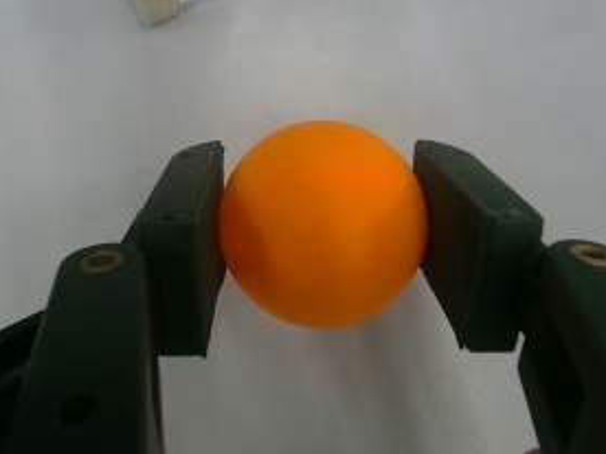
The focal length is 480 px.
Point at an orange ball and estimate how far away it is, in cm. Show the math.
Location: (321, 200)
Edges: (323, 121), (323, 325)
Apparent span = 325 − 121 = 204 px
Physical span ≈ 4.0 cm
Depth = focal length × physical span ÷ apparent span = 480 × 4.0 ÷ 204 = 9.4 cm
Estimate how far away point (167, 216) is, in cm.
7.8
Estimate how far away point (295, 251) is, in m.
0.087
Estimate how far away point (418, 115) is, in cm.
12.8
